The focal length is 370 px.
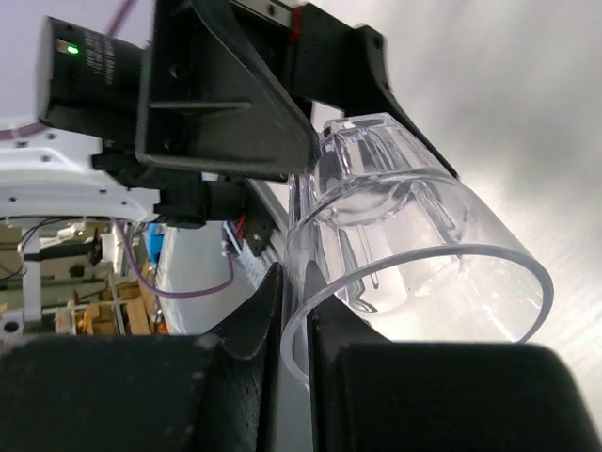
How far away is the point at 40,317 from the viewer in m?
0.767

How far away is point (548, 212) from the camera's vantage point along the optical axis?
0.762 ft

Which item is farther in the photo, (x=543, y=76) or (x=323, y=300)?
(x=543, y=76)

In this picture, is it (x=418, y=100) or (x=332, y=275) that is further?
(x=418, y=100)

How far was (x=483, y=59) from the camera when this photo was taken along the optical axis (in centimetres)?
26.5

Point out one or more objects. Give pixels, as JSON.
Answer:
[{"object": "clear cup", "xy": [414, 245]}]

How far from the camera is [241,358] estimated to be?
4.4 cm

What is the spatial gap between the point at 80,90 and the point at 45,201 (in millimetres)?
269

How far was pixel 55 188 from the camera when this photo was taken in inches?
15.60

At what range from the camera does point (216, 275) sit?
2.276 ft

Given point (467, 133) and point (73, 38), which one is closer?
point (73, 38)

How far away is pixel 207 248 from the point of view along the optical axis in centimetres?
73.3

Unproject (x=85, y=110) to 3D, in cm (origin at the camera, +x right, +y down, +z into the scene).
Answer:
(-12.4, -6.5, 20.8)

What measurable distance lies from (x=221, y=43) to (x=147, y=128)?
0.045m

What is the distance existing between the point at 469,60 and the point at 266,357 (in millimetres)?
284

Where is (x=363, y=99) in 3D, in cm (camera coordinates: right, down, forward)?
(3.6, -7.4, 21.5)

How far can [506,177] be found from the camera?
25.4cm

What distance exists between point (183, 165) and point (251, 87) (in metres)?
0.044
